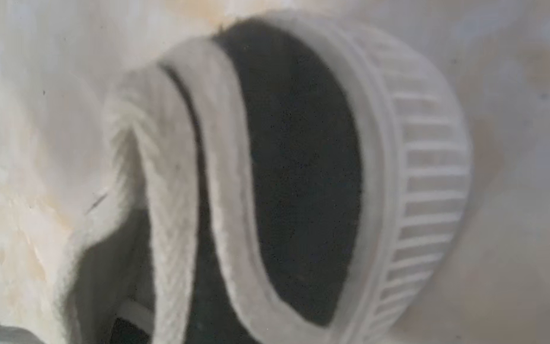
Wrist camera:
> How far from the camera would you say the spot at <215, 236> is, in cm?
About 6.1 cm
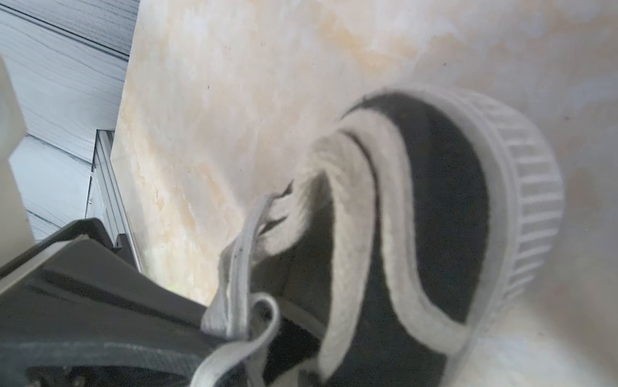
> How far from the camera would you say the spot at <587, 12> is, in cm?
About 10.3 cm
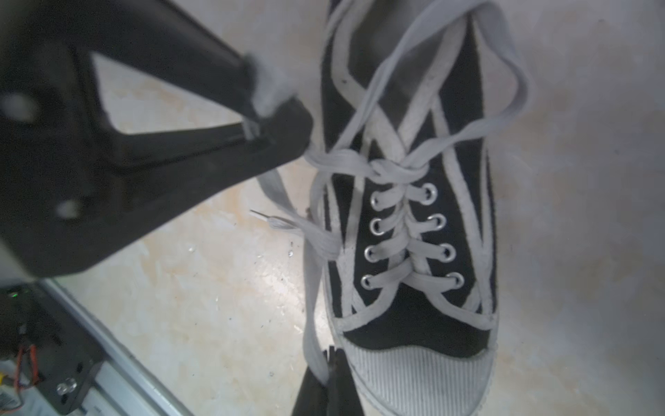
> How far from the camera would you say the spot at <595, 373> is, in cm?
About 13.8 cm
